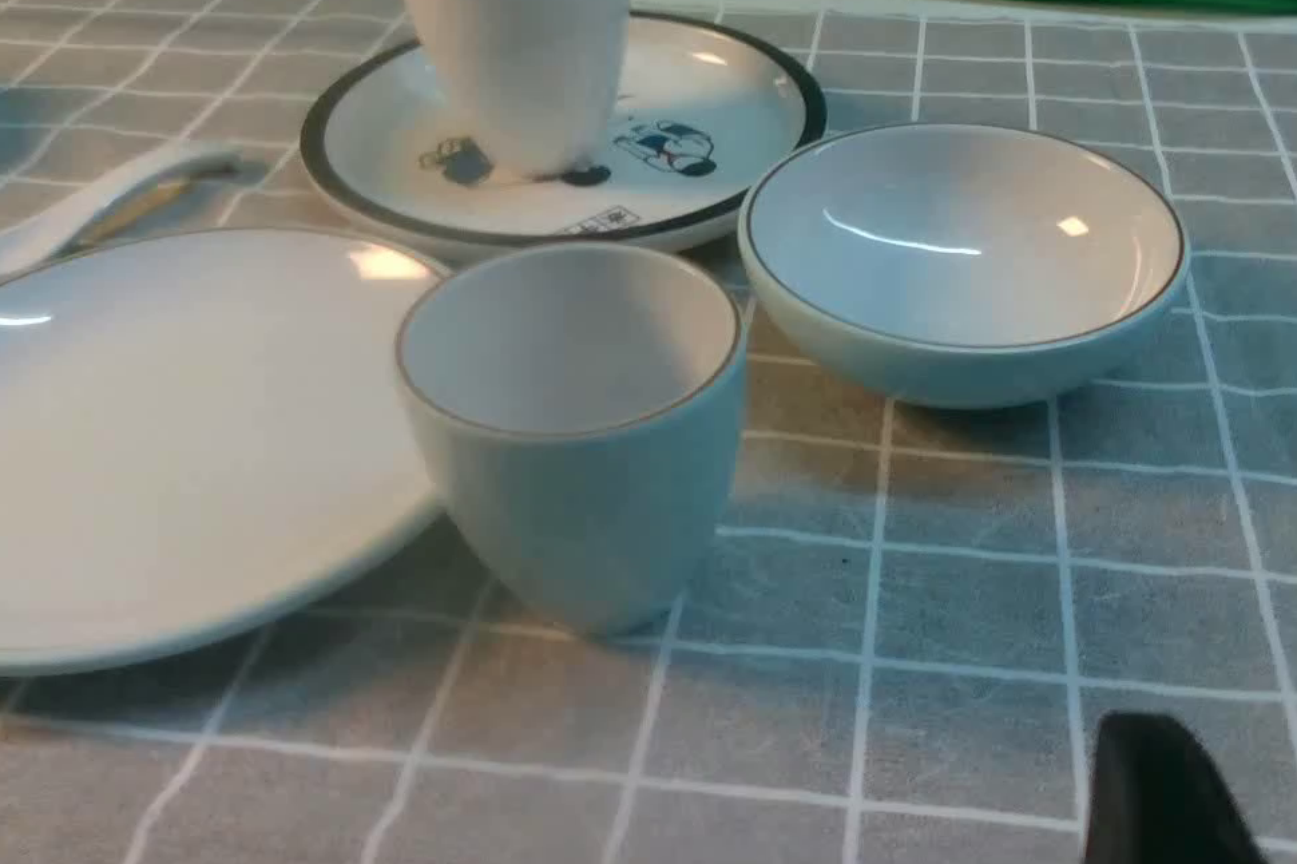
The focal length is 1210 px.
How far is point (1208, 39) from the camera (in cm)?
53.3
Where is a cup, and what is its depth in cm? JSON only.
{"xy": [572, 436], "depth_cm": 22.9}
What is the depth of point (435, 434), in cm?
23.9
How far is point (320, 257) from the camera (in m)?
0.38
